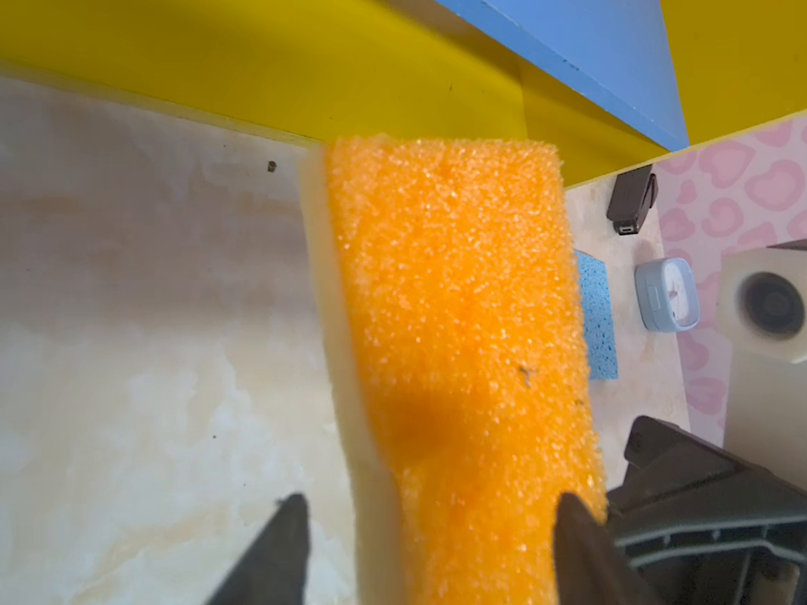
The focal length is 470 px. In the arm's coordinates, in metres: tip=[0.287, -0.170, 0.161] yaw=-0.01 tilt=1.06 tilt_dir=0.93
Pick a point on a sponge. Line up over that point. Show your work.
Sponge: pixel (457, 341)
Where the gripper would land: (387, 516)
Gap right in the image ≈ 0.011 m
Gap up in the image ≈ 0.034 m
Image right, in the arm's axes = (cos(yaw), sin(yaw)) = (cos(-0.01), sin(-0.01)) = (1.000, -0.010)
Image up, in the arm's axes = (-sin(yaw), cos(yaw)) = (0.010, 1.000)
Move = gap right · image right + gap up · image up = 0.011 · (1.000, -0.010) + 0.034 · (0.010, 1.000) = (0.011, 0.034) m
Goal = tip + move = (0.287, -0.170) + (0.011, 0.034) = (0.298, -0.136) m
Length of the move = √(0.011² + 0.034²) = 0.036 m
Lined up already (within 0.02 m)? 0.036 ≥ 0.02, so no
